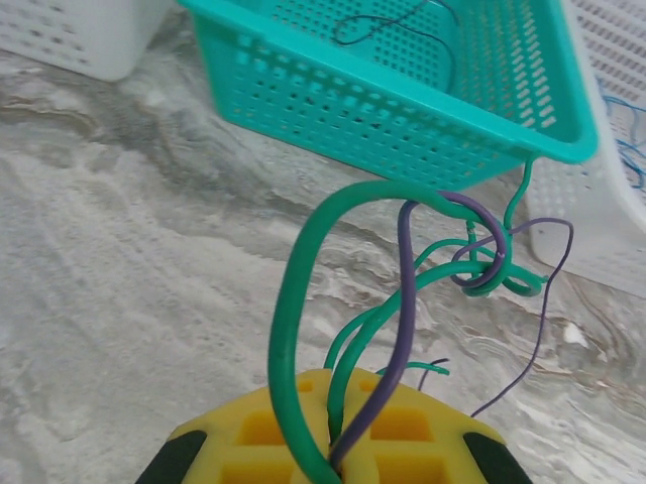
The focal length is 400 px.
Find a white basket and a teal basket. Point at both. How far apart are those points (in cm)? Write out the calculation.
White basket: pixel (97, 39), depth ≈ 21.7 cm
Teal basket: pixel (447, 110), depth ≈ 19.8 cm
Gap across the image ≈ 19.3 cm
Depth gap = 21.7 - 19.8 = 1.9 cm
Distance = √(gap across the image² + depth gap²) = √(19.3² + 1.9²) = 19.4 cm
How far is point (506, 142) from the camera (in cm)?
20.7
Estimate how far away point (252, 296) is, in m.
0.231
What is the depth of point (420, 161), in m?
0.269
